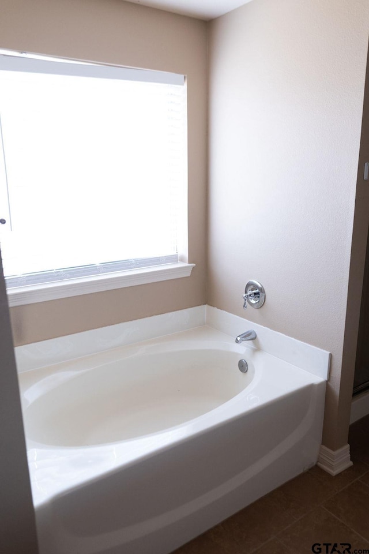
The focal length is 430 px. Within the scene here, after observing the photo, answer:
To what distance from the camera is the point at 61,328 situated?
89.1 inches

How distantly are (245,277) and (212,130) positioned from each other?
35.4 inches

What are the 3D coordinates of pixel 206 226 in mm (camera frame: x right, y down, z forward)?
(138, -322, 2715)

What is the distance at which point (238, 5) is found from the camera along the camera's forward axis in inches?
86.7

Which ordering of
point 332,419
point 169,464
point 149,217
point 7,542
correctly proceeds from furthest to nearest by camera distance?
point 149,217
point 332,419
point 169,464
point 7,542

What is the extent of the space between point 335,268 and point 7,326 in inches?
56.9

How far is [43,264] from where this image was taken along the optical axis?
86.0 inches

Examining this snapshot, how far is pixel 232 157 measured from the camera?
7.96ft

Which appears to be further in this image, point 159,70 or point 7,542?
point 159,70

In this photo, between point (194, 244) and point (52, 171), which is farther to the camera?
point (194, 244)

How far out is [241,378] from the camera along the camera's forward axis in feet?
7.80

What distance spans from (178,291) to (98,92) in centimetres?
122

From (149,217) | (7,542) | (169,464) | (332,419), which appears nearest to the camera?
(7,542)

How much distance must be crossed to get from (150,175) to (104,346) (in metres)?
1.02

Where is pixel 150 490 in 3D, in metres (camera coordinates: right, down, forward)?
(-0.12, 0.77, 1.53)

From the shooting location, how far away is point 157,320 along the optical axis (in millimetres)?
2602

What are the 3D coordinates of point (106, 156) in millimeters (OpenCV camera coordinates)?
(-418, -651, 2291)

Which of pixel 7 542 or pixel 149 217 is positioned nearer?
pixel 7 542

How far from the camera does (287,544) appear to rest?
168cm

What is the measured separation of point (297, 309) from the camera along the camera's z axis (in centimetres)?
216

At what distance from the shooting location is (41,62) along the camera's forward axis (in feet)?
6.45

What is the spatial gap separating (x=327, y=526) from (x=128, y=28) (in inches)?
98.3

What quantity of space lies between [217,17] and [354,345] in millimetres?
1915
